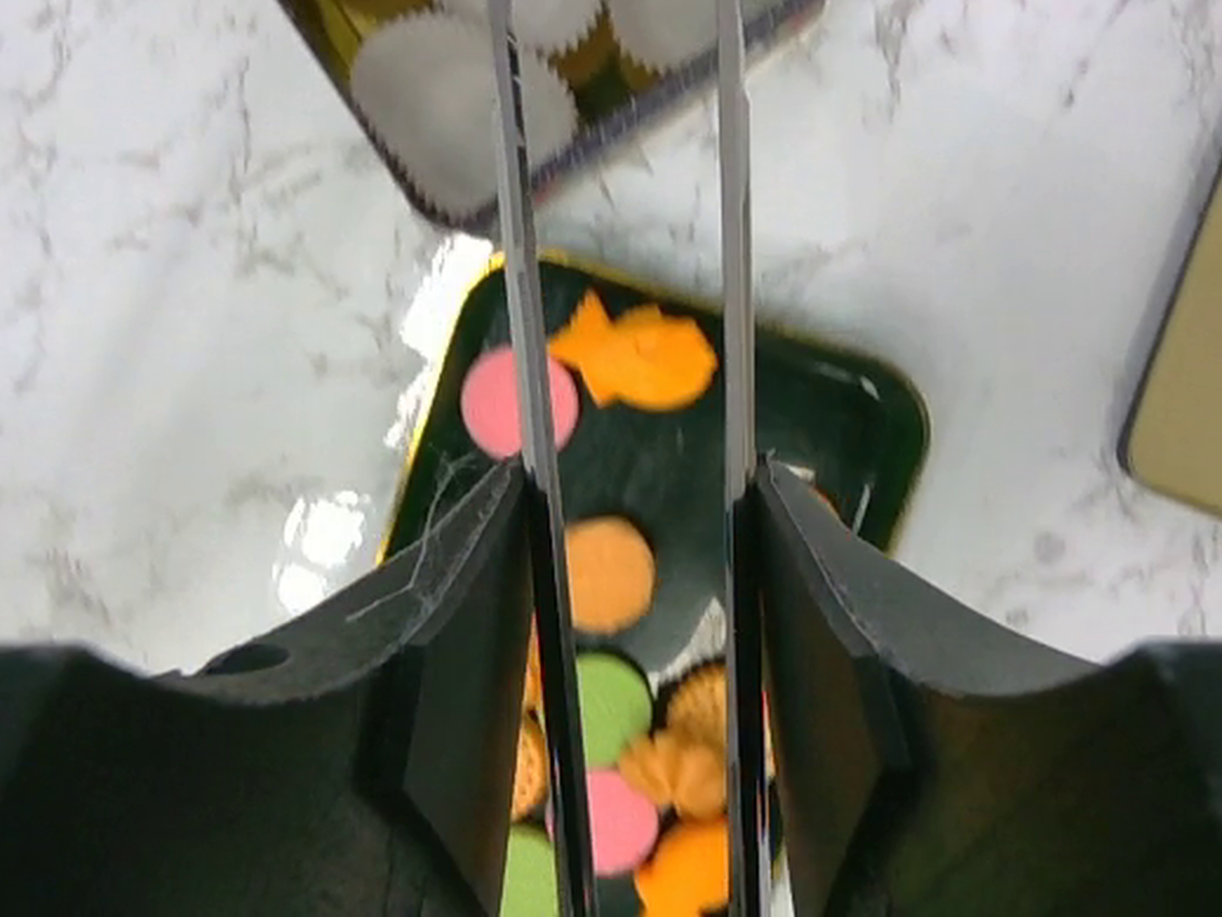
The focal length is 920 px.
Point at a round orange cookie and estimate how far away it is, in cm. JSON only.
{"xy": [614, 574], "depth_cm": 34.5}
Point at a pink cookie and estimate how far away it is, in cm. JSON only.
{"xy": [623, 821], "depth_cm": 36.0}
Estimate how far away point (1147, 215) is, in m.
0.35
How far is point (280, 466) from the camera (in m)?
0.37
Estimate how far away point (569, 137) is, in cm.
32.4
